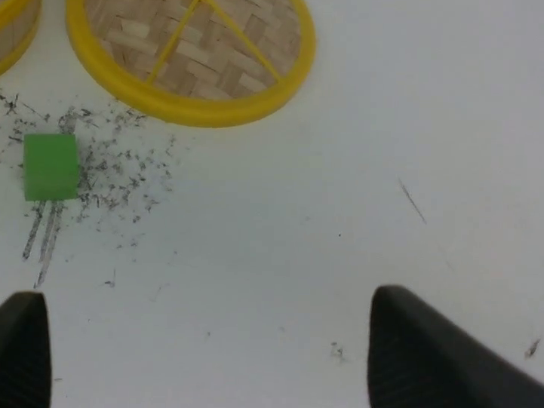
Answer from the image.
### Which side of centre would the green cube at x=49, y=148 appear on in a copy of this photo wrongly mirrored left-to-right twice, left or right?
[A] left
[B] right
A

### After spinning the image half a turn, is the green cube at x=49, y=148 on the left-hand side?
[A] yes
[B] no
B

